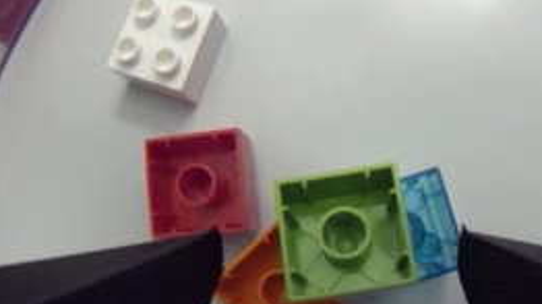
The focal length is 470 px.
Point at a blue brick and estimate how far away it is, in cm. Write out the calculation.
Pixel: (433, 222)
Opposite edges: (422, 169), (441, 273)
Size in pixels = sqrt((441 - 422)^2 + (273 - 169)^2) = 106 px
Physical size: about 3.2 cm
Distance = focal length * physical size / size in pixels = 470 * 3.2 / 106 = 14.2 cm
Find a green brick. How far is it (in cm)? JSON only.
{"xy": [342, 230], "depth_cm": 11.9}
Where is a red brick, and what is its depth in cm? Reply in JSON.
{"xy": [199, 180], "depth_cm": 14.5}
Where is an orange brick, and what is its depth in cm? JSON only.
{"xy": [272, 296], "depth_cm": 13.4}
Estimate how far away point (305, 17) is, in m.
0.172
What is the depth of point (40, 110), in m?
0.166
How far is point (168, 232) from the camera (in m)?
0.141
